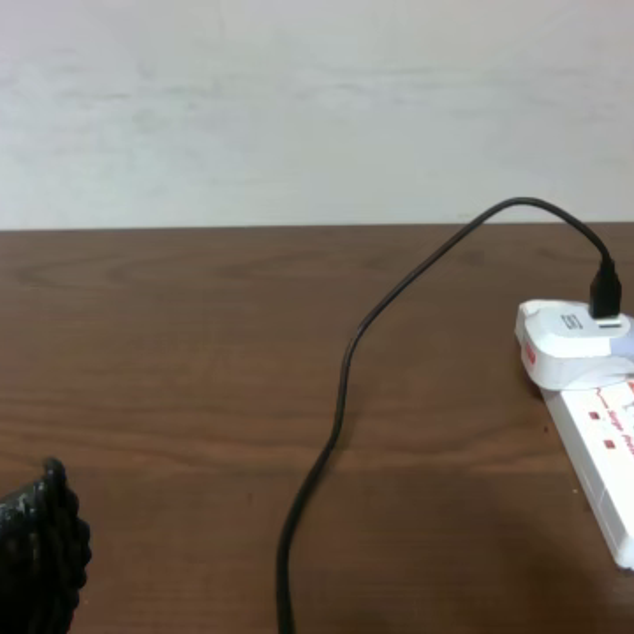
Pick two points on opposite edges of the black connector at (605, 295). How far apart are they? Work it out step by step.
Real size ≈ 3.5 cm
Endpoints: (605, 259), (605, 317)
Size in the image = 317 - 259 = 58 px
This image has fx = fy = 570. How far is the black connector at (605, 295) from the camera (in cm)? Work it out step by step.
Distance from the camera = focal length · real size / size in the image = 570 · 3.5 / 58 = 34.4 cm
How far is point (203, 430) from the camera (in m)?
0.351
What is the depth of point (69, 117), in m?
0.562
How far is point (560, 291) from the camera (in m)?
0.484
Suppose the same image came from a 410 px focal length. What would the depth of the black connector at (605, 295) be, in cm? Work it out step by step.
Distance from the camera = focal length · real size / size in the image = 410 · 3.5 / 58 = 24.7 cm
